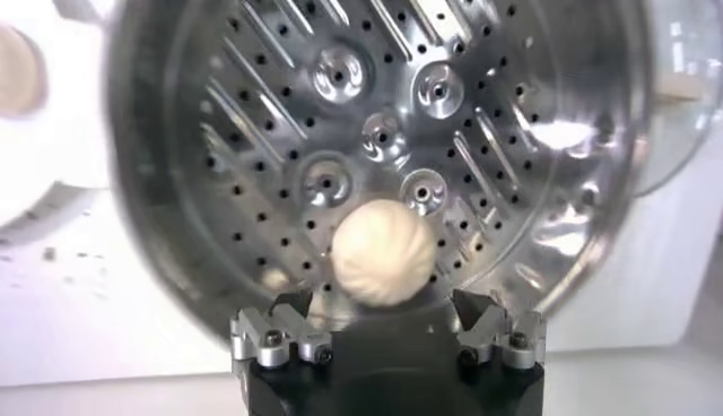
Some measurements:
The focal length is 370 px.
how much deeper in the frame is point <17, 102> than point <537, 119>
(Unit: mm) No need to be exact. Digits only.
46

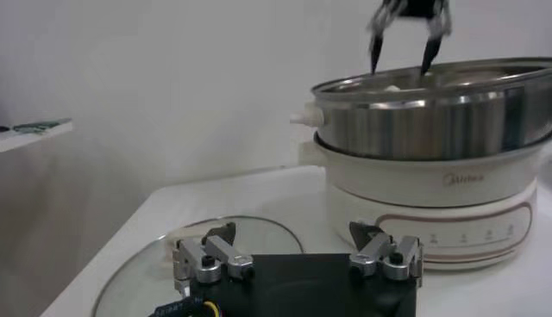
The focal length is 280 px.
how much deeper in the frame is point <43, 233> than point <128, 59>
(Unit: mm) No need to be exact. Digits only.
143

